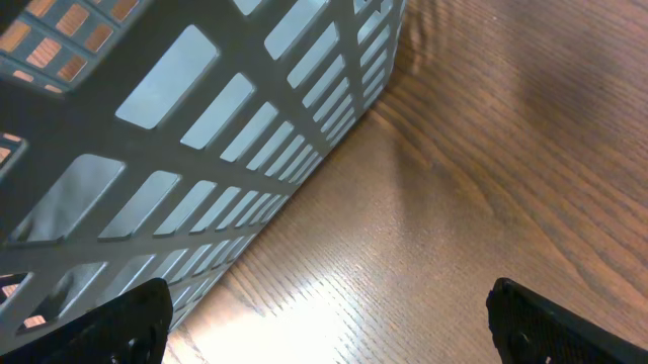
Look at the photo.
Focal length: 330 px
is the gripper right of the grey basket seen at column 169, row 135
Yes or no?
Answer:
yes
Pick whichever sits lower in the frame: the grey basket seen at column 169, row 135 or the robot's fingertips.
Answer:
the robot's fingertips
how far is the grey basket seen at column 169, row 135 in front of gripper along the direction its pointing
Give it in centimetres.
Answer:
1.0 cm
